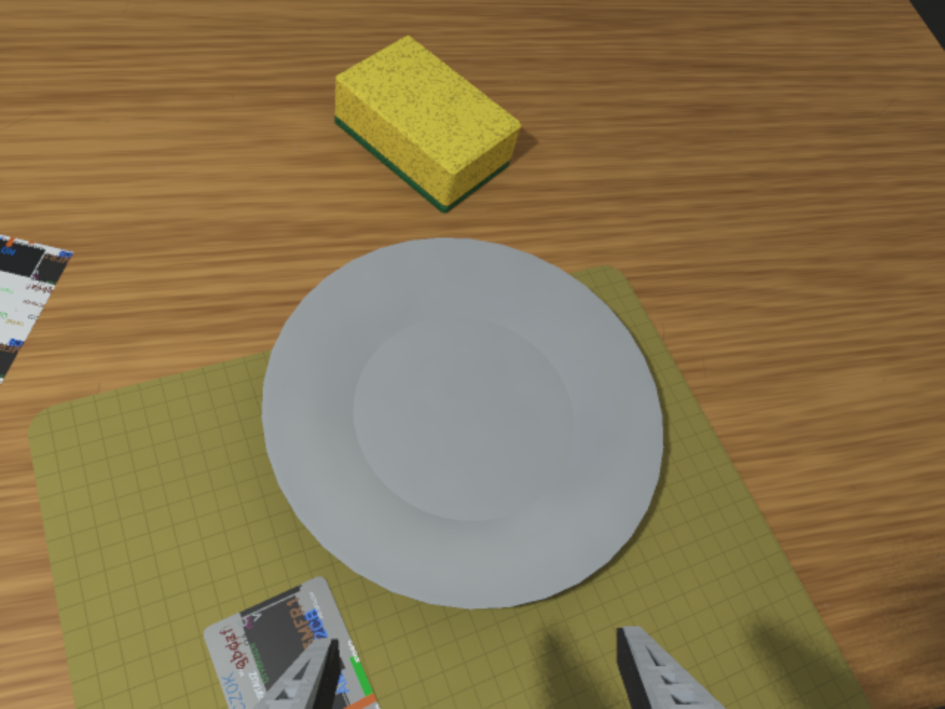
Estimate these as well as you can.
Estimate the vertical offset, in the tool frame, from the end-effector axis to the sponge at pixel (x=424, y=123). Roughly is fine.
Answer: Up by 13 centimeters
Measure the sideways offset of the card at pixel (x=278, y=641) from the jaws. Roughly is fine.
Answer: Left by 8 centimeters
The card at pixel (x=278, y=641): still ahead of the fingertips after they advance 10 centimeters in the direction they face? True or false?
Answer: True
